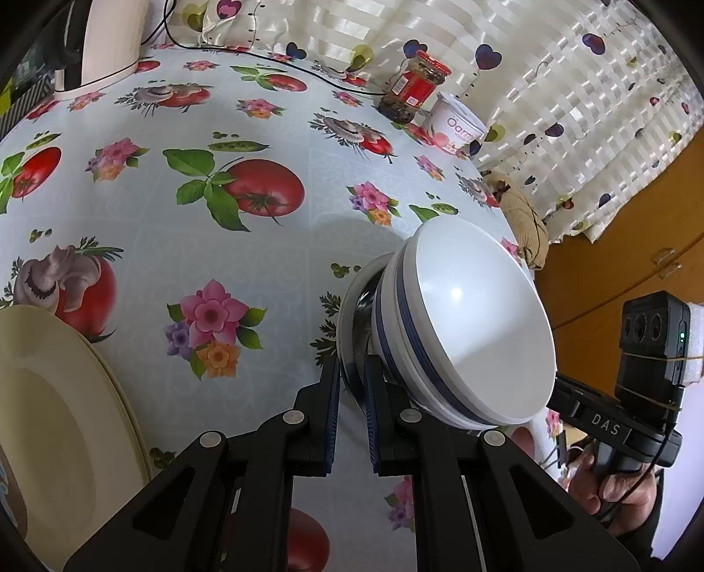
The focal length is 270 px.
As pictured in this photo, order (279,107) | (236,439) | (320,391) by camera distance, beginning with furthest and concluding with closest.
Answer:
(279,107) → (320,391) → (236,439)

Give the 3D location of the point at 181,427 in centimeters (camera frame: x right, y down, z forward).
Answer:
(-8.6, 6.7, 10.7)

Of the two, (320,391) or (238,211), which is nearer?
(320,391)

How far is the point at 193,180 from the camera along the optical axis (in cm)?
16.7

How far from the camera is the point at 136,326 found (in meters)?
0.115

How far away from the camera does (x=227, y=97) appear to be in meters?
0.229

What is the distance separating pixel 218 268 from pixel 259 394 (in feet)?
0.261

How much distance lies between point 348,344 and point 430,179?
0.293 meters

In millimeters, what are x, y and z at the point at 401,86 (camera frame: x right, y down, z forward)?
(81, -329, 328)

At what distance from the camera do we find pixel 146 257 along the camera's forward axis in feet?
0.431

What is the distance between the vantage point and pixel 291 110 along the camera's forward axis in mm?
264

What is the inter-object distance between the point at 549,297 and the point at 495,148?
2.038 feet

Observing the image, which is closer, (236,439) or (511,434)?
(236,439)

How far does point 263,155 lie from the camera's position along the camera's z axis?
210 millimetres

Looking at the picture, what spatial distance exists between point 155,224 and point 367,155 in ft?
0.780

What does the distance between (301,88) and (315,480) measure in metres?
0.448

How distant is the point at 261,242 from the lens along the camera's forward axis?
17.4cm

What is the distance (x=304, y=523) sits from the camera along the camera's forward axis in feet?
0.362

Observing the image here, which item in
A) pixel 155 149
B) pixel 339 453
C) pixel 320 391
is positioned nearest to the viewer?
pixel 320 391

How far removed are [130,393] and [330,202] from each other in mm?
203

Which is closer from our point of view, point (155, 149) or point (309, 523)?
point (309, 523)

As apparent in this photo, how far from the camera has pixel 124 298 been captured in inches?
4.57

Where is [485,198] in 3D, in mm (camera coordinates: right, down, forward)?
(234, -167, 404)
